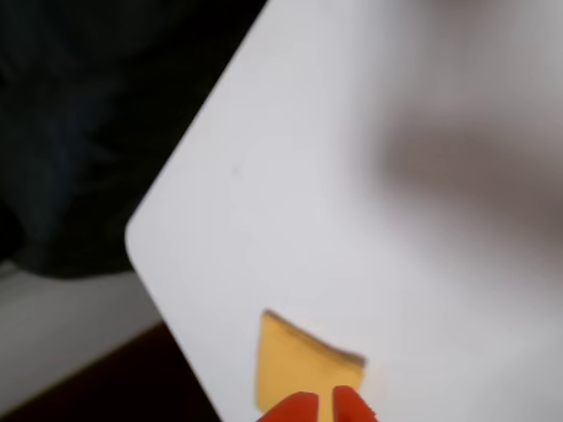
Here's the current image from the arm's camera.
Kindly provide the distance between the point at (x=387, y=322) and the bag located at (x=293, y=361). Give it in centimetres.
8.4 cm
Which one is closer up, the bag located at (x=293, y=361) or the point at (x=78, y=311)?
the bag located at (x=293, y=361)
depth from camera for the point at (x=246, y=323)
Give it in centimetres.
32.2 cm
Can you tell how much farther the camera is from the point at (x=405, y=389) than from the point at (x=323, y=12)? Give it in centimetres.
3.8 cm
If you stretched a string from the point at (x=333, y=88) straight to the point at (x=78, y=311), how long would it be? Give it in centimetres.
87.4 cm
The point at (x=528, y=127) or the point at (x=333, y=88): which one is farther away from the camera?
the point at (x=333, y=88)
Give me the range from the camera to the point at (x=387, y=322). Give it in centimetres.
25.0 cm
